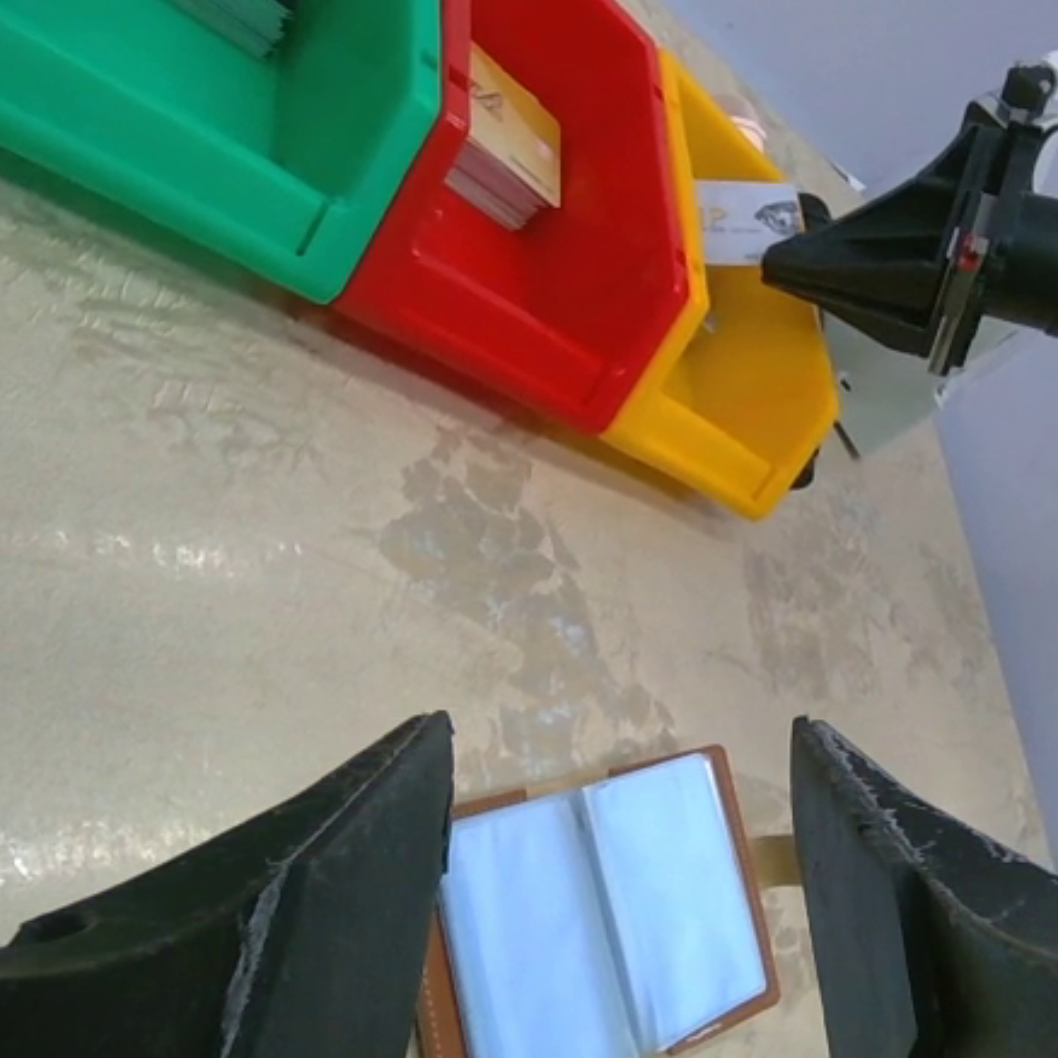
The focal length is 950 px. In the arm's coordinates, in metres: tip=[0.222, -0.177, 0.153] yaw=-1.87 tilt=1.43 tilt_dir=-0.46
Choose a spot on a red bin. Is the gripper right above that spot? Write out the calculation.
Red bin: pixel (554, 274)
Where the gripper would land: (181, 872)
Offset right in the picture ≈ 0.083 m
Offset up in the picture ≈ 0.262 m
Picture right, in the arm's axes = (cos(yaw), sin(yaw)) = (cos(-1.87), sin(-1.87)) = (-0.295, -0.956)
Picture up, in the arm's axes = (-sin(yaw), cos(yaw)) = (0.956, -0.295)
Move = offset right × picture right + offset up × picture up = 0.083 × (-0.295, -0.956) + 0.262 × (0.956, -0.295) = (0.226, -0.157) m
Goal = tip + move = (0.222, -0.177) + (0.226, -0.157) = (0.448, -0.334) m
Length of the move = √(0.226² + (-0.157)²) = 0.275 m
Lined up (within 0.02 m)? 0.275 ≥ 0.02, so no
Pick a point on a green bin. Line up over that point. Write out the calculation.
Green bin: pixel (167, 121)
Where the gripper would land: (181, 872)
Offset right in the picture ≈ -0.072 m
Offset up in the picture ≈ 0.167 m
Picture right, in the arm's axes = (cos(yaw), sin(yaw)) = (cos(-1.87), sin(-1.87)) = (-0.295, -0.956)
Picture up, in the arm's axes = (-sin(yaw), cos(yaw)) = (0.956, -0.295)
Move = offset right × picture right + offset up × picture up = -0.072 × (-0.295, -0.956) + 0.167 × (0.956, -0.295) = (0.181, 0.020) m
Goal = tip + move = (0.222, -0.177) + (0.181, 0.020) = (0.403, -0.157) m
Length of the move = √(0.181² + 0.020²) = 0.182 m
Lined up before moving (within 0.02 m)? 0.182 ≥ 0.02, so no
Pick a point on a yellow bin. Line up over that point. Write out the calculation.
Yellow bin: pixel (733, 407)
Where the gripper would land: (181, 872)
Offset right in the picture ≈ 0.204 m
Offset up in the picture ≈ 0.265 m
Picture right, in the arm's axes = (cos(yaw), sin(yaw)) = (cos(-1.87), sin(-1.87)) = (-0.295, -0.956)
Picture up, in the arm's axes = (-sin(yaw), cos(yaw)) = (0.956, -0.295)
Move = offset right × picture right + offset up × picture up = 0.204 × (-0.295, -0.956) + 0.265 × (0.956, -0.295) = (0.193, -0.273) m
Goal = tip + move = (0.222, -0.177) + (0.193, -0.273) = (0.415, -0.450) m
Length of the move = √(0.193² + (-0.273)²) = 0.334 m
Lined up before moving (within 0.02 m)? 0.334 ≥ 0.02, so no
